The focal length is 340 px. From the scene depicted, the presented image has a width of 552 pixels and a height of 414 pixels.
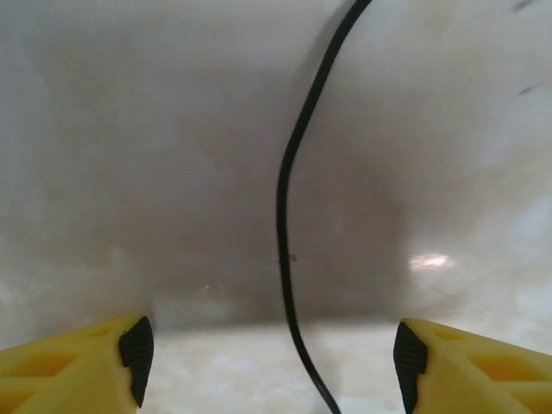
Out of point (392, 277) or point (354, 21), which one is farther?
point (392, 277)

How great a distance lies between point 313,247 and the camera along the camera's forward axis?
0.092 metres

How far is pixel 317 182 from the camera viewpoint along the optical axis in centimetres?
8.6

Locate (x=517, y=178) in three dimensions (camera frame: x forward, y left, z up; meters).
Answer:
(0.089, -0.066, 0.008)

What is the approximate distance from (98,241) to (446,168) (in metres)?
0.092

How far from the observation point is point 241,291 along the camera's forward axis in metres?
0.095

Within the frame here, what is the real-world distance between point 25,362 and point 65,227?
0.104 ft

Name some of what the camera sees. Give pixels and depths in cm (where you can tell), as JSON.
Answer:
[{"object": "pale marbled tabletop", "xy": [129, 216], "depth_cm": 8.6}, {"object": "thin black cable", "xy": [283, 216]}]

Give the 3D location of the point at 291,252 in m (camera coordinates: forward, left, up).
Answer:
(0.092, -0.006, -0.011)

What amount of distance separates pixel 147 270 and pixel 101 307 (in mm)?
18

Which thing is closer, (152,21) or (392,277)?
(152,21)

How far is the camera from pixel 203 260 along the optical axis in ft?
0.298

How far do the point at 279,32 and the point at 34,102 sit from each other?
57 millimetres

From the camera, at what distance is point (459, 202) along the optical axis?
0.091 meters

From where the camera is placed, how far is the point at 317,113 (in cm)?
8.1

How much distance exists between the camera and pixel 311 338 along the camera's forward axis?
0.101m

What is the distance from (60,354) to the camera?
72 mm
